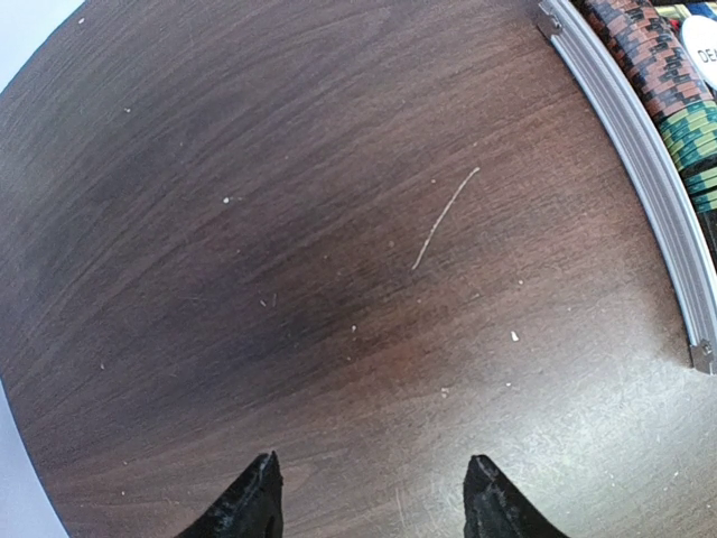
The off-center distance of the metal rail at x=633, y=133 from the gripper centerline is 118 mm to the right.
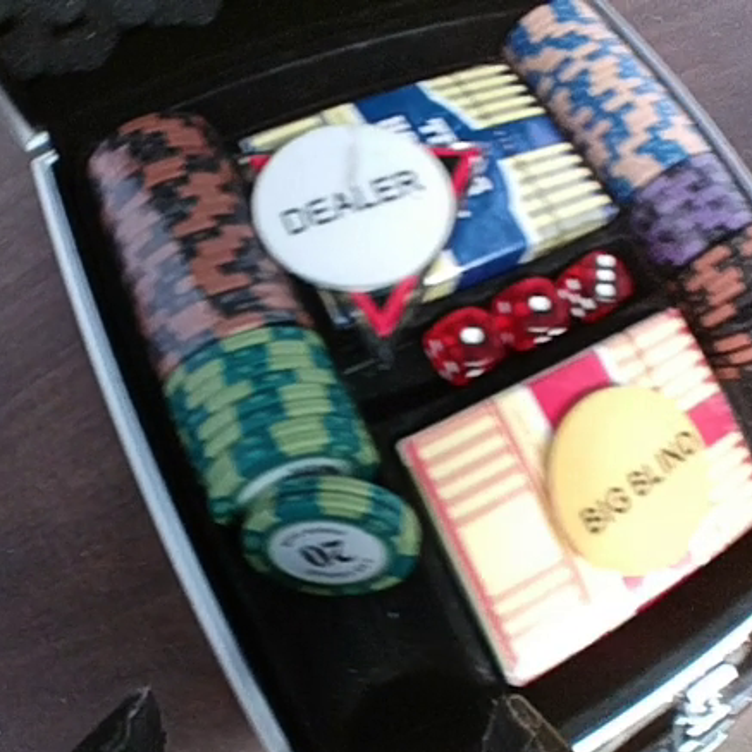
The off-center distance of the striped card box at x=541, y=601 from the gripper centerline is 51 mm to the right.
